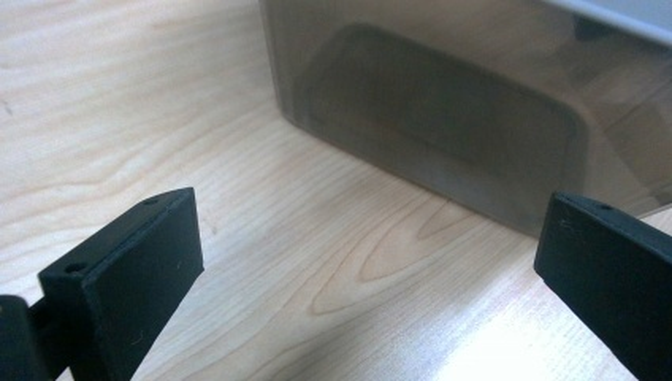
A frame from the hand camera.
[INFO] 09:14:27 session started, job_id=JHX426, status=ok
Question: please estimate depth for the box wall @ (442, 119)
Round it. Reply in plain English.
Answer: I'd estimate 15 centimeters.

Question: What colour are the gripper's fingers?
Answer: The gripper's fingers are black.

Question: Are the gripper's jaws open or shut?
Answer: The jaws are open, with a wide gap between them.

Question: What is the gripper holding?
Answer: The gripper isn't holding anything.

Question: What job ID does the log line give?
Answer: The job ID is JHX426.

